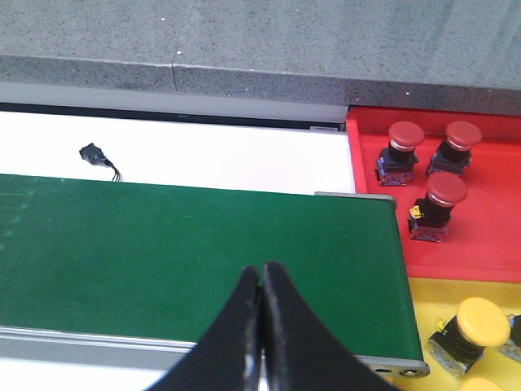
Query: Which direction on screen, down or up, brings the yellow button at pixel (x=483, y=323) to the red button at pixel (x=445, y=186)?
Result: up
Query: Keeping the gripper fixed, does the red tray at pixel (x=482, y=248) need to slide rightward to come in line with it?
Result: no
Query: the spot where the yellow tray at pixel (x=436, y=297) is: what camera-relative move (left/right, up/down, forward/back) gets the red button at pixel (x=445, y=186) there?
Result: left: 1.1 cm, down: 10.6 cm and back: 0.4 cm
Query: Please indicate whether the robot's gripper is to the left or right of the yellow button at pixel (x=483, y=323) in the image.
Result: left
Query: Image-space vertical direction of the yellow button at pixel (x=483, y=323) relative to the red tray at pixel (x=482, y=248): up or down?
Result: down
